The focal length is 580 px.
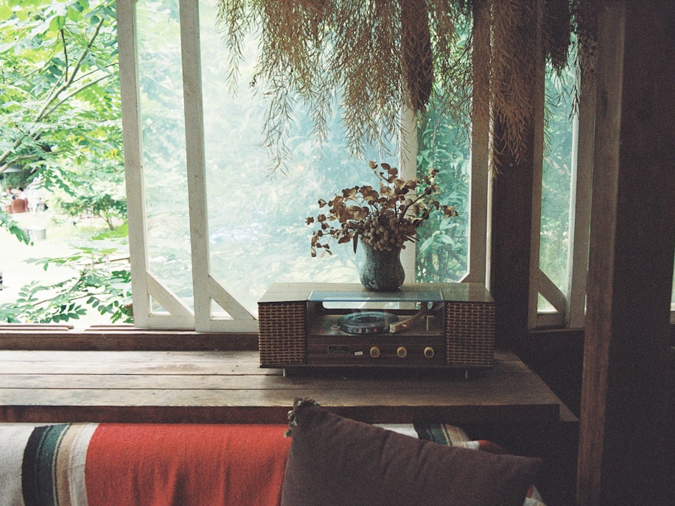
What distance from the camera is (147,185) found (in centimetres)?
226

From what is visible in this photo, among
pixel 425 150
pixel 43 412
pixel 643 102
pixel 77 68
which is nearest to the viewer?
pixel 643 102

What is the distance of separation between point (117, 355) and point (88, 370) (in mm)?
176

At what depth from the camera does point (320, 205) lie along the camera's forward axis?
2.06m

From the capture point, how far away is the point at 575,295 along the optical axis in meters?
2.21

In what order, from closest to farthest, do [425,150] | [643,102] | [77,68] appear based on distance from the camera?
[643,102] < [425,150] < [77,68]

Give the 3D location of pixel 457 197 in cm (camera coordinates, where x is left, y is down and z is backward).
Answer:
(-46, -21, -220)

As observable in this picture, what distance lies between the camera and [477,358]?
1.86 metres

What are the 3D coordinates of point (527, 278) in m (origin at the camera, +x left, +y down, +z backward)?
(-0.71, 0.10, -2.16)

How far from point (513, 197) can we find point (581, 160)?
0.30 meters

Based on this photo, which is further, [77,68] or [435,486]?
[77,68]

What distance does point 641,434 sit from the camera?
4.00 ft

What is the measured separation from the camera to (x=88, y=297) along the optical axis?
338 centimetres

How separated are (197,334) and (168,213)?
0.49 m

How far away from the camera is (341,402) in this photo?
1.73 m

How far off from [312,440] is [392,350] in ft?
1.91

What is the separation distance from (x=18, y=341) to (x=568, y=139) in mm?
2292

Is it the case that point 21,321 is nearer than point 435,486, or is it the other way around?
point 435,486

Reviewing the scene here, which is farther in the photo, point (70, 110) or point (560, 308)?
point (70, 110)

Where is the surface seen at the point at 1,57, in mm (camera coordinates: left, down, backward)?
(1803, -1053, -3081)

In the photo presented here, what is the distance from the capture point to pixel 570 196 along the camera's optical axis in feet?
7.15

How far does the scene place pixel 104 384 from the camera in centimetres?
192

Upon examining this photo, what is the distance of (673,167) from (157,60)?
1795mm
